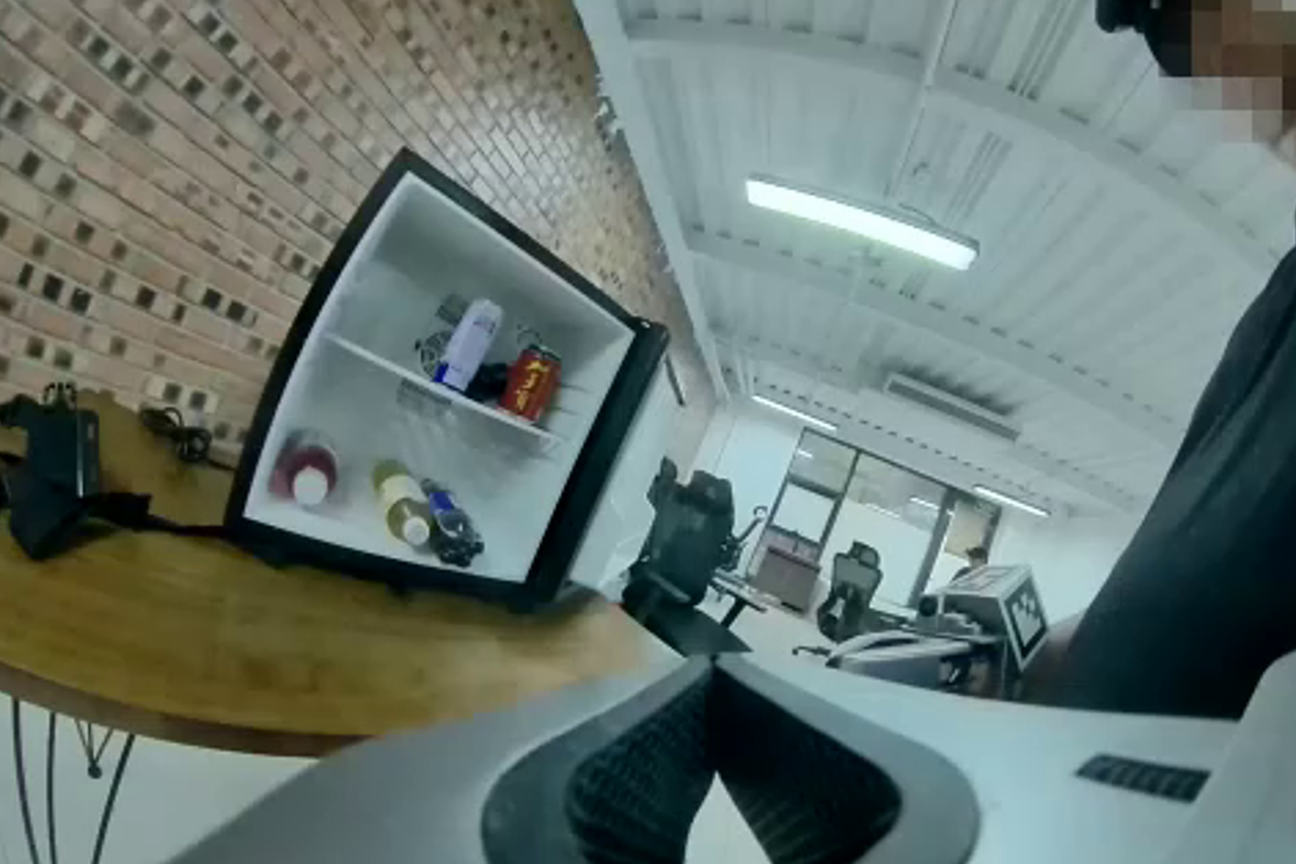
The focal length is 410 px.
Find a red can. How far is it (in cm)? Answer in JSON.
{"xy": [532, 383], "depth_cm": 62.5}
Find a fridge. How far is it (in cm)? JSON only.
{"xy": [359, 405], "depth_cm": 56.6}
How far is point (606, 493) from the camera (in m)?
0.651
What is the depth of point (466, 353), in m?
0.542
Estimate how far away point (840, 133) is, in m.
1.883
